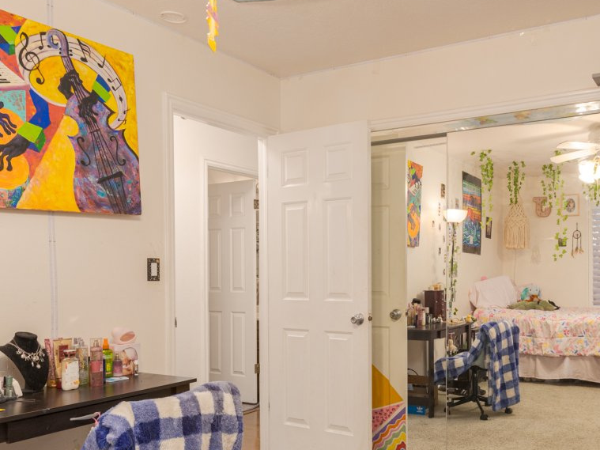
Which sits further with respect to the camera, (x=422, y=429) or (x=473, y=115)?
(x=422, y=429)

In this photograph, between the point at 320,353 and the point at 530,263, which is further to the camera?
the point at 530,263

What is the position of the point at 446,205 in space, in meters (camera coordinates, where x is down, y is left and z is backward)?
(-0.14, -1.07, -4.33)

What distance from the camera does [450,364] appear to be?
14.2ft

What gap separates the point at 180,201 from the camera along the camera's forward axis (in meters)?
5.11

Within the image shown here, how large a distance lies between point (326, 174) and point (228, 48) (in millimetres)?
897

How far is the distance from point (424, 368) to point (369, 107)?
1.91 meters

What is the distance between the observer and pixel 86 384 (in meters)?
2.76

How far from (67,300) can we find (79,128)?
0.77 meters

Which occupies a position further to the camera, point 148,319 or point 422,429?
point 422,429

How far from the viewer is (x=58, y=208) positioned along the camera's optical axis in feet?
9.50

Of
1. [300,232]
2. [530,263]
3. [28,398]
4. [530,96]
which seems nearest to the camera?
[28,398]

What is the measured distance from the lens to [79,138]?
9.81ft

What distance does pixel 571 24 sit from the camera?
3.06 m

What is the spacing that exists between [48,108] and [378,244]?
200cm

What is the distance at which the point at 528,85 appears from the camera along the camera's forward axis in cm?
318

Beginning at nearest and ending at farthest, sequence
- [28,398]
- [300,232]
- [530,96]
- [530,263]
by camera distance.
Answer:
[28,398] → [530,96] → [300,232] → [530,263]

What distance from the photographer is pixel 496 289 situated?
198 inches

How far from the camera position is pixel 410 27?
329cm

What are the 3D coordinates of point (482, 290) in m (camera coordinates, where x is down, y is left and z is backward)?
(0.55, -1.54, -4.94)

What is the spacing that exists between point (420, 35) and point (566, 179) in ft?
7.13

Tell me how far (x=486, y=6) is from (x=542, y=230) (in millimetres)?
2500

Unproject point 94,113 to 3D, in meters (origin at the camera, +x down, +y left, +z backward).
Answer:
(-0.50, 0.91, -3.07)
